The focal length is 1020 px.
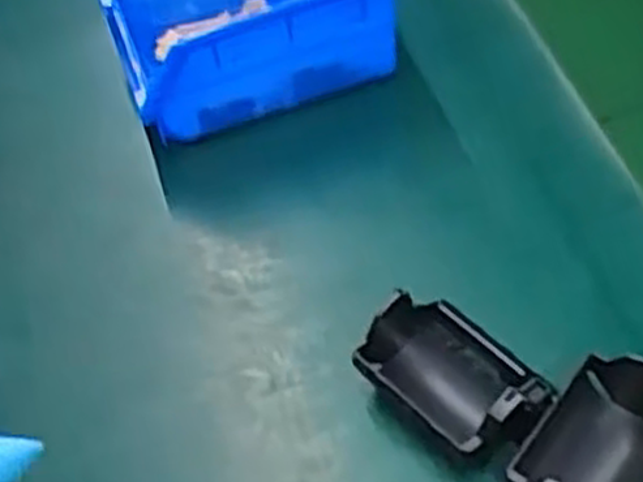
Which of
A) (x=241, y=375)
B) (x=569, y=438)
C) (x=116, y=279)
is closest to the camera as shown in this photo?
(x=569, y=438)

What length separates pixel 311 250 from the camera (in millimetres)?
472

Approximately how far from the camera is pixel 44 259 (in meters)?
0.507

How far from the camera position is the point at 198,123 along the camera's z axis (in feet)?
1.661

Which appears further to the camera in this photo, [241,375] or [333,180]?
[333,180]

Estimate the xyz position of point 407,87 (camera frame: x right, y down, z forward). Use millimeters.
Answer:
(44, -78, 525)

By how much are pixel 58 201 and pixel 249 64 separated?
0.133 metres

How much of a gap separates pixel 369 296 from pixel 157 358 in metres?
0.098

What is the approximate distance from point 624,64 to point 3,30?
41.6 centimetres

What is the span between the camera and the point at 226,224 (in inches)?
19.58

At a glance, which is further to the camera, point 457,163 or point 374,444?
point 457,163

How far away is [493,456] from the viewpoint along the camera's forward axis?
389 mm

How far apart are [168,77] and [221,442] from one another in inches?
6.52

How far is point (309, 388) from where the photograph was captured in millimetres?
425

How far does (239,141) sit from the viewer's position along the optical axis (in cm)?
52.6

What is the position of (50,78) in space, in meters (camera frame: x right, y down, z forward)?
(-0.158, -0.094, 0.602)

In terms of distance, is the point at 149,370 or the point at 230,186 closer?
the point at 149,370

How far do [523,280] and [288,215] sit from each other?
11.7cm

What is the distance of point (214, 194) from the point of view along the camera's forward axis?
51.1 cm

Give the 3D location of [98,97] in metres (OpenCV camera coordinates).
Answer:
(-0.124, -0.080, 0.572)

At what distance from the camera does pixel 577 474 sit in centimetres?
37.6

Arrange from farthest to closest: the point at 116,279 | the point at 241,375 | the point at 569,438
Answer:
the point at 116,279 > the point at 241,375 > the point at 569,438

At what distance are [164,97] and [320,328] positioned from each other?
13.2 cm
